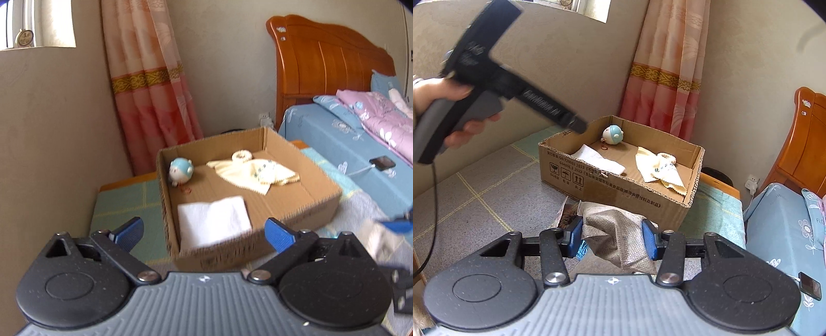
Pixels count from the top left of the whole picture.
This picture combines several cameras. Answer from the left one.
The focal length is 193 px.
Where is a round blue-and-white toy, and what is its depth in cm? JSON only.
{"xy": [180, 170], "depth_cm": 35.8}
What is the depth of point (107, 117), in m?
0.591
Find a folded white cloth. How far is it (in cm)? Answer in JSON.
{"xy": [213, 220], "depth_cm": 28.8}
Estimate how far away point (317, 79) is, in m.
1.013
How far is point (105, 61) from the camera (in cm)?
59.5
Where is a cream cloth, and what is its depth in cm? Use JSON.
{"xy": [258, 173], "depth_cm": 36.2}
